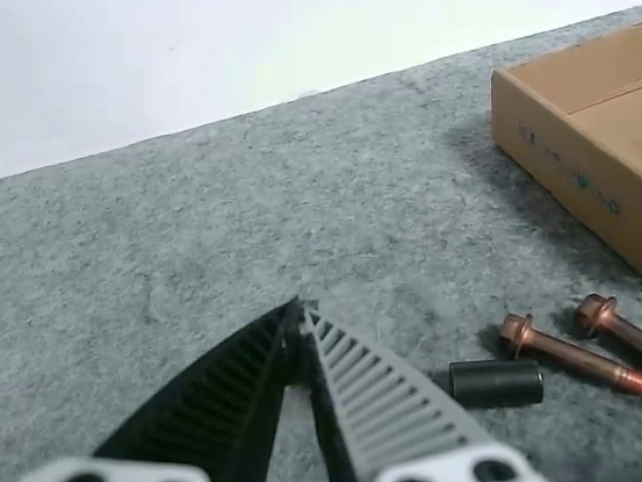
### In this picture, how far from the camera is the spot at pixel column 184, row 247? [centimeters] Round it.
Roughly 33 centimeters from the viewpoint.

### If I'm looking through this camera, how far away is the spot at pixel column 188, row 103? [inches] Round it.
The camera is 17 inches from the spot at pixel column 188, row 103.

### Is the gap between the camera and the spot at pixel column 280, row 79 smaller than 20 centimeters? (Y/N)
N.

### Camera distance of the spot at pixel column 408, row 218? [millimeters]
302 millimeters from the camera.

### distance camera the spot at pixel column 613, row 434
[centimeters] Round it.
About 19 centimeters from the camera.

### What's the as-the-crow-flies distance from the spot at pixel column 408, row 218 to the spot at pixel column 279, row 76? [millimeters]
About 205 millimeters apart.

